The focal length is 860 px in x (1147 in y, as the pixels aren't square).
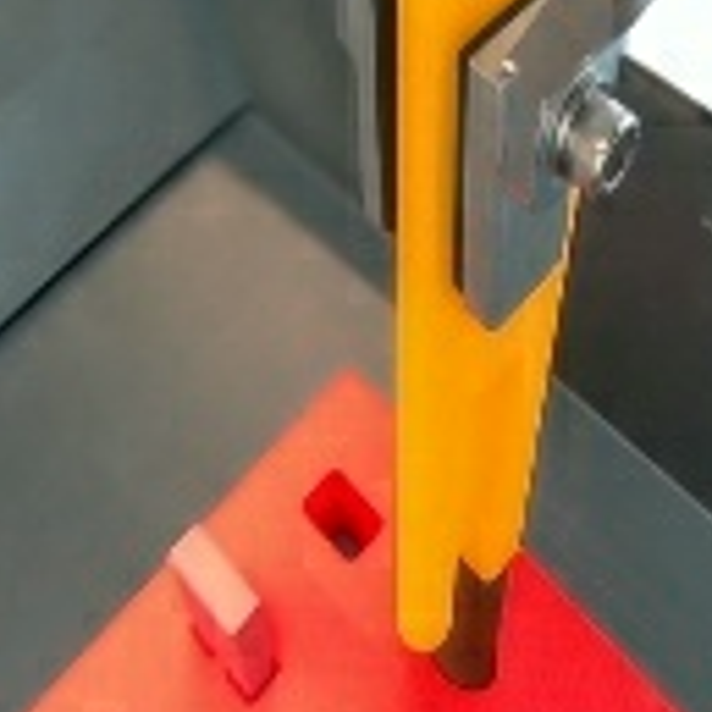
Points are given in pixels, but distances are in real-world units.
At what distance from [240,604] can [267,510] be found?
0.078m

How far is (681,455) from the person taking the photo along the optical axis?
0.463 m

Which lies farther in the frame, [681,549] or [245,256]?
[245,256]

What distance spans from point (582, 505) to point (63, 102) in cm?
36.8

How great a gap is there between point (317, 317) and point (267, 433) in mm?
68

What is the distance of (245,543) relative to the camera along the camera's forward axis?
1.350 ft

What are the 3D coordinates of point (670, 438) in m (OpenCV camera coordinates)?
(0.175, 0.034, 0.465)

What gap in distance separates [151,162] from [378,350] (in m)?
0.184

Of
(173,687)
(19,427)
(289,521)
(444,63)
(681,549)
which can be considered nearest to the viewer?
(444,63)

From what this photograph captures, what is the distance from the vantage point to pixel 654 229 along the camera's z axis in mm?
427

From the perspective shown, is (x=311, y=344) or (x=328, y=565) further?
(x=311, y=344)

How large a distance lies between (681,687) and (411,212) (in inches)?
13.72

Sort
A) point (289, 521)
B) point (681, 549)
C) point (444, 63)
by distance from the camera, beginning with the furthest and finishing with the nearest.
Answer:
point (681, 549), point (289, 521), point (444, 63)

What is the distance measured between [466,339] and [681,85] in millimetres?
291

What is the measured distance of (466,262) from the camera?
0.140 meters

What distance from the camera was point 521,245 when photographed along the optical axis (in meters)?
0.139

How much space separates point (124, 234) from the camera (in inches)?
22.42

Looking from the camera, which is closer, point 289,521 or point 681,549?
point 289,521

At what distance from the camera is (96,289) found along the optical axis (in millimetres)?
550

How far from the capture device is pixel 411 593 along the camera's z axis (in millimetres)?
215

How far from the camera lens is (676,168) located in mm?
408

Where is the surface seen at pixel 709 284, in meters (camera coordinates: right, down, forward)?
(0.175, -0.027, 0.416)

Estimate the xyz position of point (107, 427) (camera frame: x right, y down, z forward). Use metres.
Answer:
(-0.141, 0.031, 0.503)
